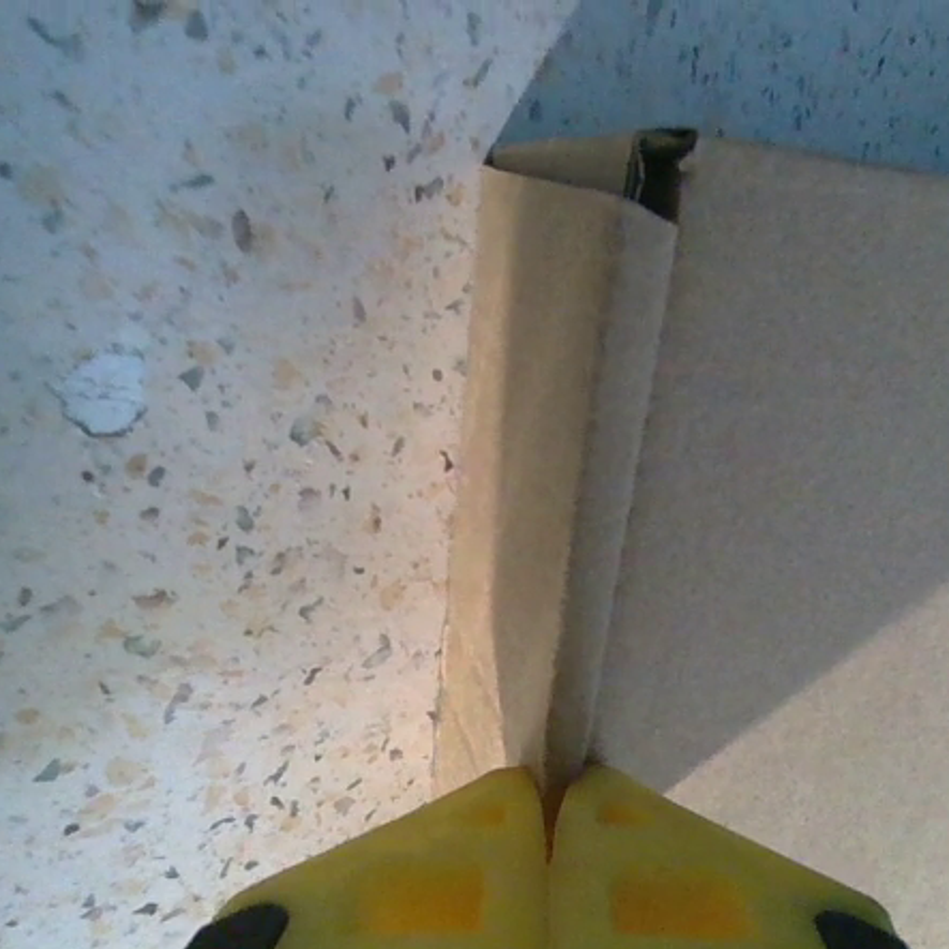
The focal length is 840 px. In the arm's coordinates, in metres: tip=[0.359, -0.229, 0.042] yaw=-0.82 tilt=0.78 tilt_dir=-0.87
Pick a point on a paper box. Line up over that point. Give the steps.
Paper box: pixel (879, 538)
Spot straight below the gripper: (375, 679)
Offset right in the image ≈ 0.041 m
Offset up in the image ≈ 0.025 m
Image right, in the arm's axes = (cos(yaw), sin(yaw)) = (cos(-0.82), sin(-0.82)) = (0.682, -0.731)
Image up, in the arm's axes = (-sin(yaw), cos(yaw)) = (0.731, 0.682)
Move = offset right × image right + offset up × image up = 0.041 × (0.682, -0.731) + 0.025 × (0.731, 0.682) = (0.046, -0.013) m
Target = tip + move = (0.359, -0.229) + (0.046, -0.013) = (0.405, -0.242) m
Distance to move = √(0.046² + (-0.013)²) = 0.048 m
Lined up before the move (within 0.02 m)? 0.048 ≥ 0.02, so no
